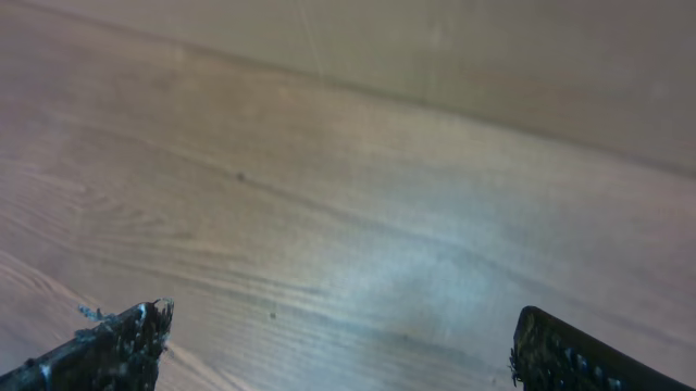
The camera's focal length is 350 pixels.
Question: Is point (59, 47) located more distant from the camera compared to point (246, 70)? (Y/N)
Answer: Y

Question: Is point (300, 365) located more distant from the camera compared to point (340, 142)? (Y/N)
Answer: N

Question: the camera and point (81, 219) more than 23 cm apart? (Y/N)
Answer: Y

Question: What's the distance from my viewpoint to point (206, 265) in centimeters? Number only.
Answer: 42.4

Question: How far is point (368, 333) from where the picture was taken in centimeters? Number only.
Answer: 36.9

